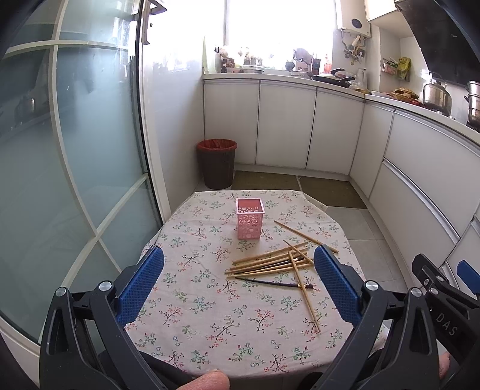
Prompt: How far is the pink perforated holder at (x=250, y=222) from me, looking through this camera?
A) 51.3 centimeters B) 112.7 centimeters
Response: A

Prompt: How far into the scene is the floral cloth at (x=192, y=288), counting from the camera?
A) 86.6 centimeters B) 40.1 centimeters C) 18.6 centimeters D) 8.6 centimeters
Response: B

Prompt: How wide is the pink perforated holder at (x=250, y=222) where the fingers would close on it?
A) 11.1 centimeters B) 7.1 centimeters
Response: B

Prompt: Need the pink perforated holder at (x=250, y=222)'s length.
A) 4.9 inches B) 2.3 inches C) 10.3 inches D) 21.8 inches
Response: A

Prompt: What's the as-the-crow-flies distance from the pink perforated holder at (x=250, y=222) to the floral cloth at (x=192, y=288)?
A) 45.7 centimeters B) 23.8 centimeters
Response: B

